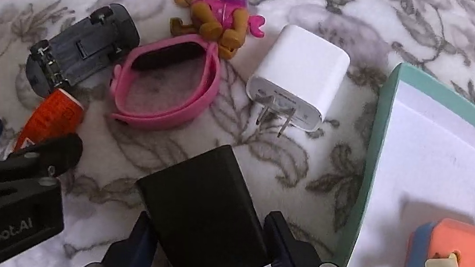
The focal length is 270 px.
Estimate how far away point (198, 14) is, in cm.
14.5
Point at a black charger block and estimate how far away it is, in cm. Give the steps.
Location: (199, 205)
Edges: (159, 239), (252, 202)
Size in pixels = sqrt((252 - 159)**2 + (239 - 202)**2) = 100 px
Actual size ~ 3.9 cm
Depth = focal length * actual size / size in pixels = 270 * 3.9 / 100 = 10.5 cm
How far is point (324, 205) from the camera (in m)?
0.127
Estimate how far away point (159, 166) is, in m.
0.140
